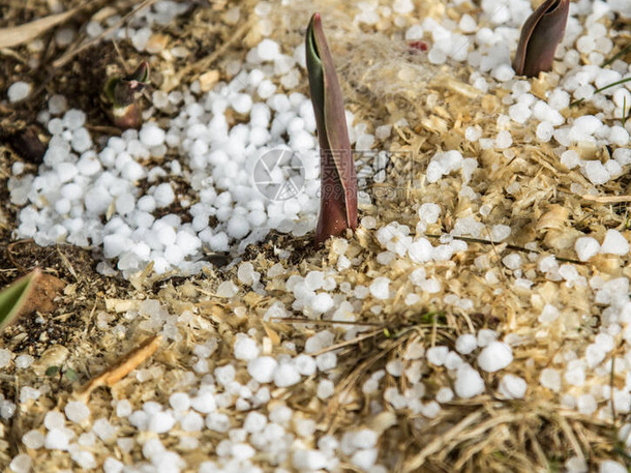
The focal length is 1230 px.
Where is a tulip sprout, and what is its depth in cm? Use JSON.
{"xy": [331, 138], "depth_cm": 34.8}
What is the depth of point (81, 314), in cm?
37.6
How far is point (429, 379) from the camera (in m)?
0.35
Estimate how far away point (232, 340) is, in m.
0.36
